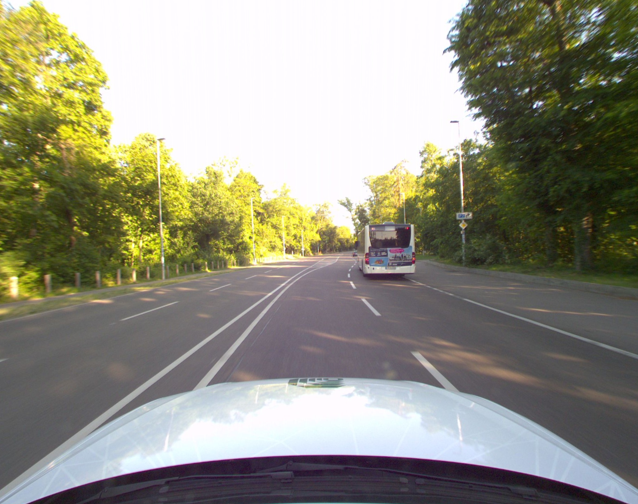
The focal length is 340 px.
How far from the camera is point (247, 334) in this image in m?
6.49

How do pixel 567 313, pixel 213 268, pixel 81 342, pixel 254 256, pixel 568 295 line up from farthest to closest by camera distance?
1. pixel 254 256
2. pixel 213 268
3. pixel 568 295
4. pixel 567 313
5. pixel 81 342

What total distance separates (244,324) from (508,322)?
560 centimetres

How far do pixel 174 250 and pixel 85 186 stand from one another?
18.6 m

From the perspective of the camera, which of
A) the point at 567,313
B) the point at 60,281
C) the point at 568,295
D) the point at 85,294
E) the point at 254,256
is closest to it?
the point at 567,313

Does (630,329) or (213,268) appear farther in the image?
(213,268)

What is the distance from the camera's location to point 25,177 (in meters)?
16.1

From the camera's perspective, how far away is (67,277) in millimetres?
16962

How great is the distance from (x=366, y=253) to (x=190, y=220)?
2893 cm

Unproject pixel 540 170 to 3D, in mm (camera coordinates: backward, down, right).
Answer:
(-15319, -3577, 9886)

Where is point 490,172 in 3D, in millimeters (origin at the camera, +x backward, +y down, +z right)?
(-26795, -6181, 13420)

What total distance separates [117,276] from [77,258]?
2.42 m

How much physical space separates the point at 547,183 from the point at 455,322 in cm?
1127

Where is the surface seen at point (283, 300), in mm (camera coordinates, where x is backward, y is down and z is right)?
(-10880, 1551, -1149)

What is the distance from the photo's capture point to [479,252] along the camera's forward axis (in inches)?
869

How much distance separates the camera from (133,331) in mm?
6872

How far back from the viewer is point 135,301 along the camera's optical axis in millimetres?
11311

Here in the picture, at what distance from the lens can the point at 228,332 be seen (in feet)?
21.6

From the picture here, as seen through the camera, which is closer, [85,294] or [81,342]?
[81,342]

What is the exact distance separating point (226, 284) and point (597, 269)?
16.8m

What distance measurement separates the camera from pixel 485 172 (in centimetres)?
2605

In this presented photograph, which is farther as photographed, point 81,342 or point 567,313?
point 567,313

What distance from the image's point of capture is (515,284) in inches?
576
